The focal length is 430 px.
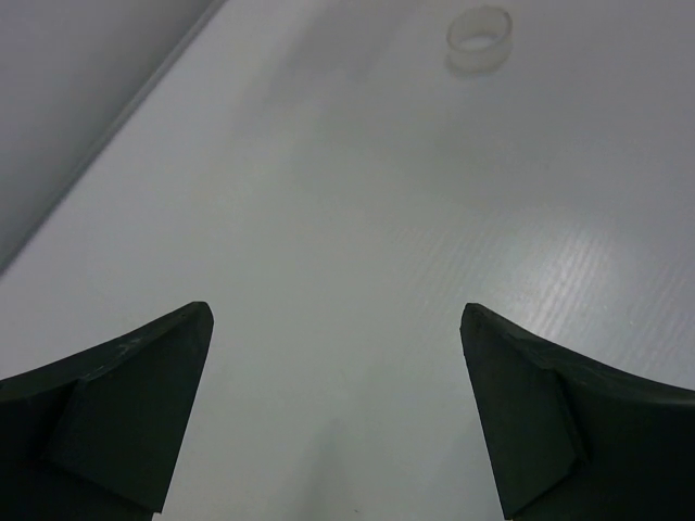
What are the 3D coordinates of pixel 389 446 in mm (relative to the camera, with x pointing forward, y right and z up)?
(252, 23, -107)

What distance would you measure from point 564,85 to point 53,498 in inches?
14.05

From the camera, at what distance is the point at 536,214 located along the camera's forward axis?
0.277 metres

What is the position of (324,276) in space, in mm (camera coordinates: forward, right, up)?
(310, -19, -7)

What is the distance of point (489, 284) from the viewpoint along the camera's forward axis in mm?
269

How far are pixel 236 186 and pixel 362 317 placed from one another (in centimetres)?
17.3

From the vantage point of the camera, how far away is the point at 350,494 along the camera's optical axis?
0.249 meters

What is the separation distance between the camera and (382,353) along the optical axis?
275 millimetres

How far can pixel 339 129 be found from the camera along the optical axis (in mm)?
360

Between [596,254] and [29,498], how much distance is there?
278 millimetres

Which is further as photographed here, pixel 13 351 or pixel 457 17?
pixel 13 351

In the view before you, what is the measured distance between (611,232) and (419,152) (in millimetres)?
143

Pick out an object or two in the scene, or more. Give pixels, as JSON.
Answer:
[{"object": "tape ring", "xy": [479, 29]}]

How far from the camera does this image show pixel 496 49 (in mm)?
323

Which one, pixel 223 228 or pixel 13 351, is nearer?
pixel 223 228

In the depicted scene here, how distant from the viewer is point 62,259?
411 millimetres

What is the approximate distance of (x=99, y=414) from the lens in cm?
8.5

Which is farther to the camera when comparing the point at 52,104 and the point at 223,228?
the point at 52,104
